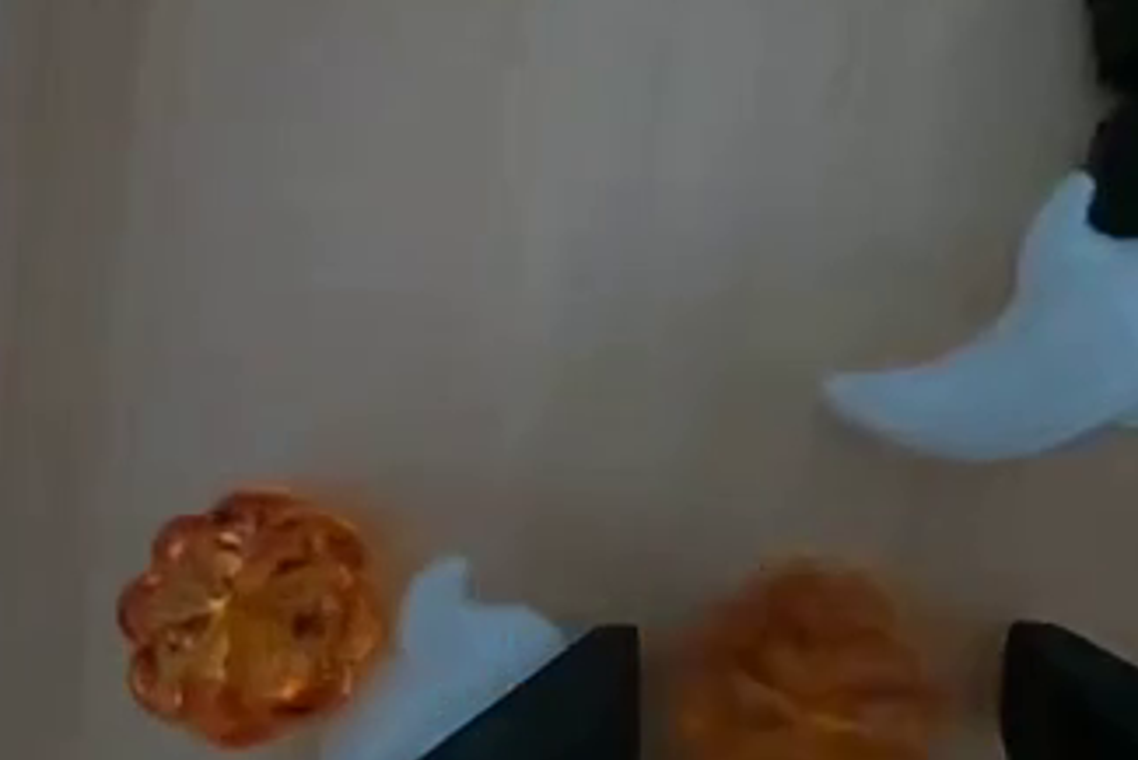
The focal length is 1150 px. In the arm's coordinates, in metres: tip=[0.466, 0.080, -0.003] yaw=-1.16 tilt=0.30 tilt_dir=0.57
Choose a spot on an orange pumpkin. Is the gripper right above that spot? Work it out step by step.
Orange pumpkin: at (800, 684)
Going straight down, the gripper lands at: (819, 671)
Error right in the picture ≈ -0.002 m
Error up in the picture ≈ 0.000 m
Picture right, in the arm's axes = (cos(yaw), sin(yaw)) = (cos(-1.16), sin(-1.16)) = (0.399, -0.917)
Picture up, in the arm's axes = (-sin(yaw), cos(yaw)) = (0.917, 0.399)
Move = error right × picture right + error up × picture up = -0.002 × (0.399, -0.917) + 0.000 × (0.917, 0.399) = (-0.001, 0.002) m
New position = tip + move = (0.466, 0.080) + (-0.001, 0.002) = (0.465, 0.082) m
Length of the move = √((-0.001)² + 0.002²) = 0.002 m
Lined up (within 0.02 m)? 0.002 < 0.02, so yes
